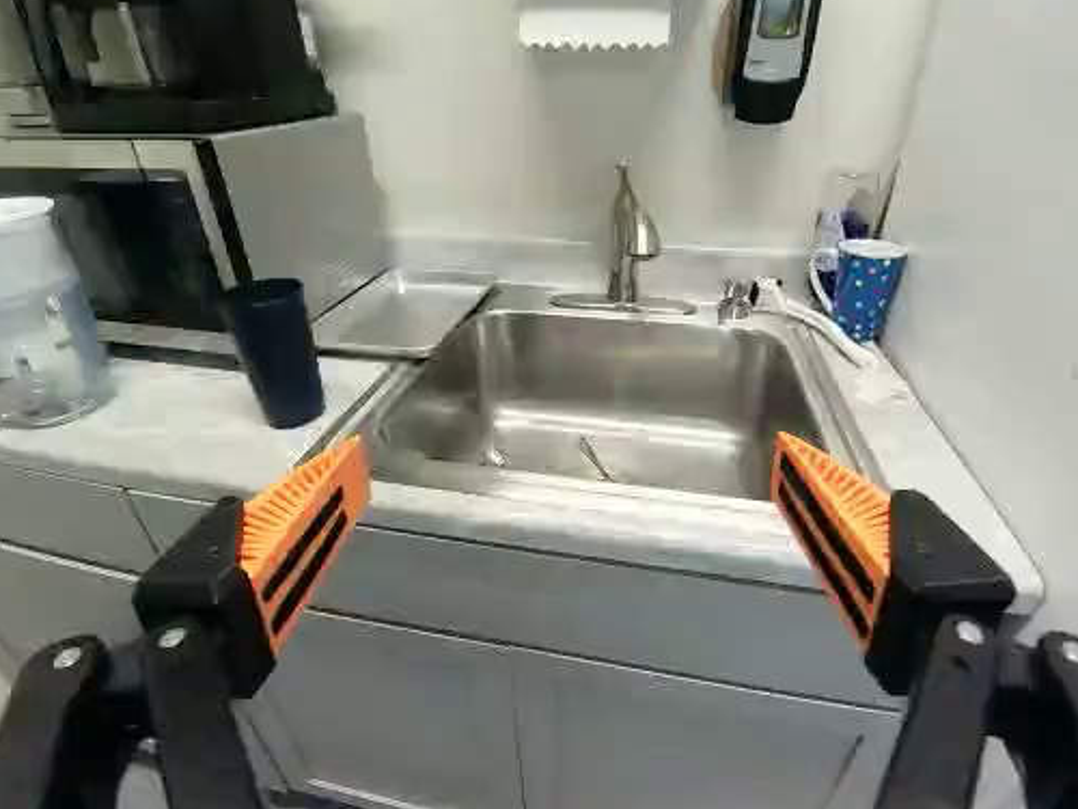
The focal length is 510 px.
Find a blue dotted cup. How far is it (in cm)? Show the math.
Location: (867, 290)
Edges: (847, 333), (878, 241)
Size in pixels = sqrt((878 - 847)^2 + (333 - 241)^2) = 97 px
Physical size: about 14.1 cm
Distance from the camera = focal length * physical size / size in pixels = 510 * 14.1 / 97 = 74.1 cm
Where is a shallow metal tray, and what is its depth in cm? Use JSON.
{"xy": [406, 313], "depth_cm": 91.3}
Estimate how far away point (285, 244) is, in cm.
73.9
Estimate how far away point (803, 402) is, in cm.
66.6
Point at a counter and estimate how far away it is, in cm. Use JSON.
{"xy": [182, 451], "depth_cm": 58.5}
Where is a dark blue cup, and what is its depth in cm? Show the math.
Location: (277, 354)
Edges: (258, 280), (289, 428)
Size in pixels = sqrt((289 - 258)^2 + (428 - 280)^2) = 151 px
Physical size: about 18.0 cm
Distance from the camera = focal length * physical size / size in pixels = 510 * 18.0 / 151 = 60.8 cm
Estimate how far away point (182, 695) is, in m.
0.09
